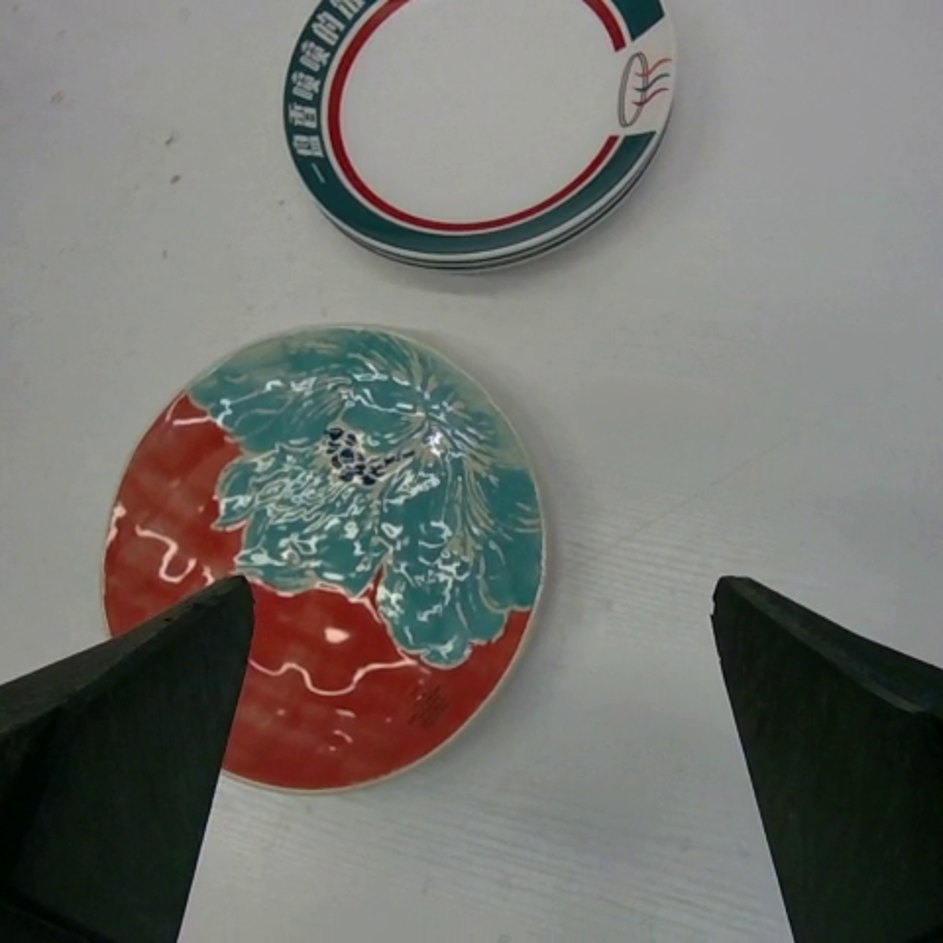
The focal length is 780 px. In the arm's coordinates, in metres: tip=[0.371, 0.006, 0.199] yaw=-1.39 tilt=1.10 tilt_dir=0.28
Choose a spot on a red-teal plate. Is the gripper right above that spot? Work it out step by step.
Red-teal plate: at (323, 551)
Spot straight below the gripper: (568, 639)
Error right in the image ≈ -0.115 m
Error up in the image ≈ 0.042 m
Image right, in the arm's axes = (cos(yaw), sin(yaw)) = (cos(-1.39), sin(-1.39)) = (0.180, -0.984)
Image up, in the arm's axes = (-sin(yaw), cos(yaw)) = (0.984, 0.180)
Move = error right × image right + error up × image up = -0.115 × (0.180, -0.984) + 0.042 × (0.984, 0.180) = (0.021, 0.121) m
New position = tip + move = (0.371, 0.006) + (0.021, 0.121) = (0.392, 0.127) m
Length of the move = √(0.021² + 0.121²) = 0.123 m
Lined up (within 0.02 m)? 0.123 ≥ 0.02, so no
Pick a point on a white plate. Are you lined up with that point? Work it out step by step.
White plate: at (480, 118)
Spot straight below the gripper: (568, 639)
Error right in the image ≈ -0.034 m
Error up in the image ≈ 0.262 m
Image right, in the arm's axes = (cos(yaw), sin(yaw)) = (cos(-1.39), sin(-1.39)) = (0.180, -0.984)
Image up, in the arm's axes = (-sin(yaw), cos(yaw)) = (0.984, 0.180)
Move = error right × image right + error up × image up = -0.034 × (0.180, -0.984) + 0.262 × (0.984, 0.180) = (0.252, 0.081) m
New position = tip + move = (0.371, 0.006) + (0.252, 0.081) = (0.623, 0.087) m
Length of the move = √(0.252² + 0.081²) = 0.265 m
Lined up (within 0.02 m)? 0.265 ≥ 0.02, so no
